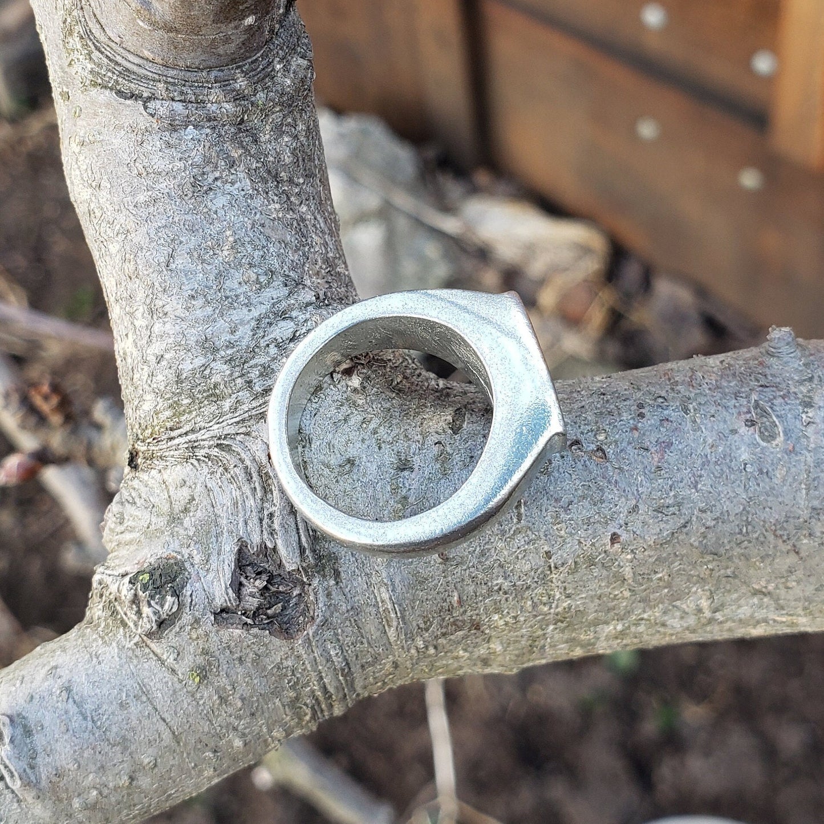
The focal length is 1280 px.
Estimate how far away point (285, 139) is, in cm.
13.0
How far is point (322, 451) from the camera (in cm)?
12.1
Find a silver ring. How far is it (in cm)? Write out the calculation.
Pixel: (459, 344)
Endpoints: (279, 475), (543, 358)
Apparent span = sqrt((543 - 279)**2 + (475 - 358)**2) = 289 px
True span ~ 2.6 cm
Distance from the camera = focal length * true span / apparent span = 1280 * 2.6 / 289 = 11.5 cm
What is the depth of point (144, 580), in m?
0.12
